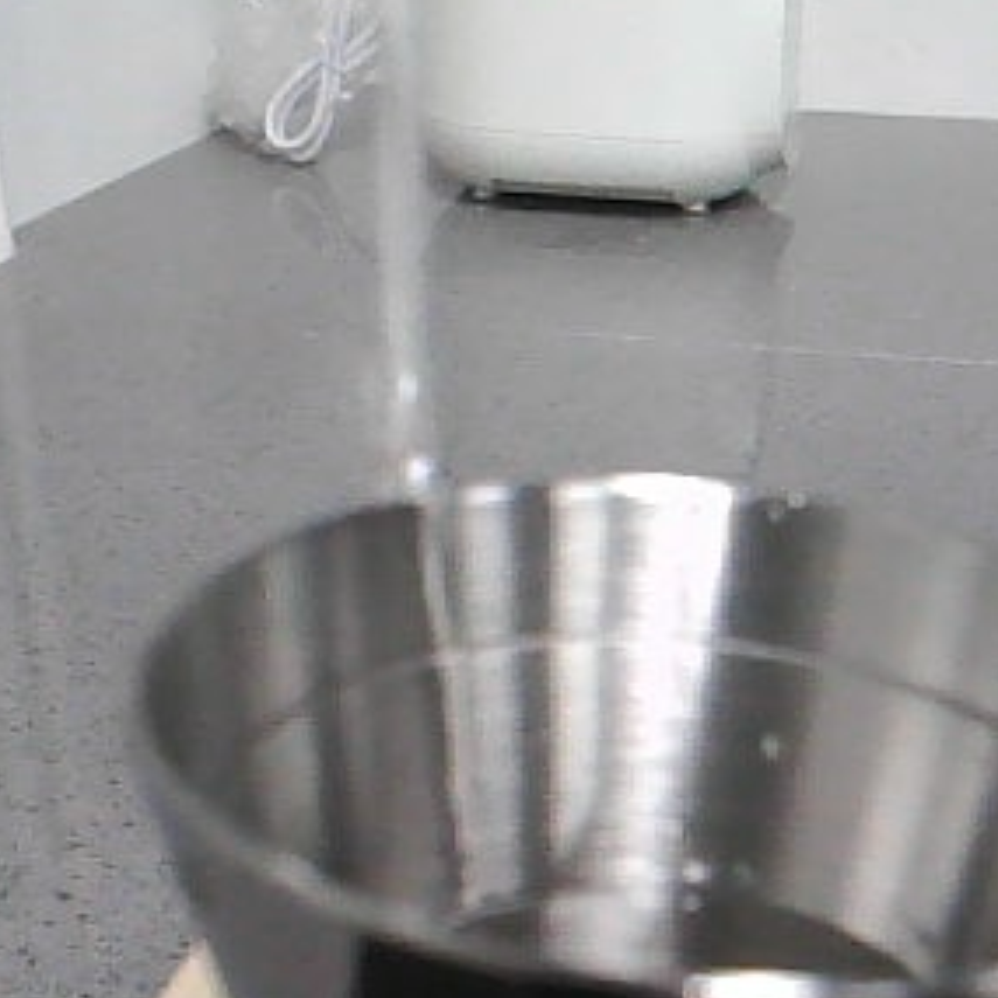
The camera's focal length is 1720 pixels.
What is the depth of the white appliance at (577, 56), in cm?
92.9
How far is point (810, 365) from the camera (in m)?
0.720
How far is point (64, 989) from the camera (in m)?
0.342
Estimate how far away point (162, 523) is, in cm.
55.0
